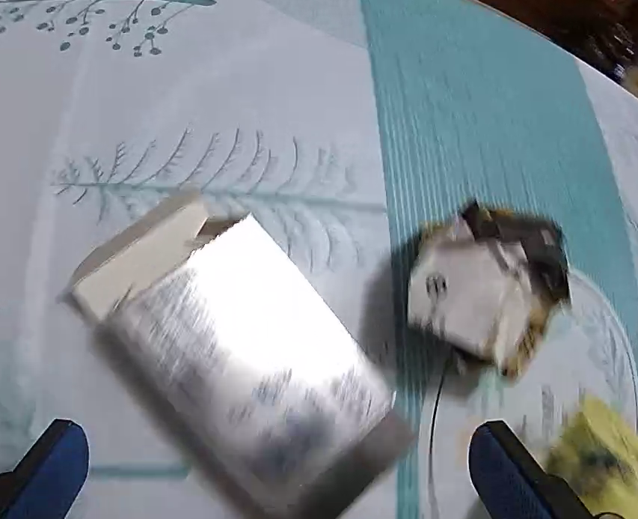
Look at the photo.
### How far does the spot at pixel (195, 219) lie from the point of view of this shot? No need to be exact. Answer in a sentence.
Relative to the camera, the spot at pixel (195, 219) sits at a depth of 7 in.

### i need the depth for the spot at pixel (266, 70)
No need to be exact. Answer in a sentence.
From where the picture was taken, the spot at pixel (266, 70) is about 8 in away.

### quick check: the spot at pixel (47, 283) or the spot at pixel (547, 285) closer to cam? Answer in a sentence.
From the camera's viewpoint, the closer of the spot at pixel (47, 283) and the spot at pixel (547, 285) is the spot at pixel (47, 283).

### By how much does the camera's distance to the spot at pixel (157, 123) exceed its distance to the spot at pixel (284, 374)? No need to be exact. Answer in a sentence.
Along the optical axis, the spot at pixel (157, 123) is offset behind the spot at pixel (284, 374) by 1 in.

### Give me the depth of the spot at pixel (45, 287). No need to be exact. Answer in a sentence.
From the lens, the spot at pixel (45, 287) is about 6 in away.

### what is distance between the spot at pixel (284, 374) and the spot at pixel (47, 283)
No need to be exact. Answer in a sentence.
Measured in 3D, the distance from the spot at pixel (284, 374) to the spot at pixel (47, 283) is 4 in.

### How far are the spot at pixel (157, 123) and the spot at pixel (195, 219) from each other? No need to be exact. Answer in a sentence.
The straight-line distance between the spot at pixel (157, 123) and the spot at pixel (195, 219) is 2 in.

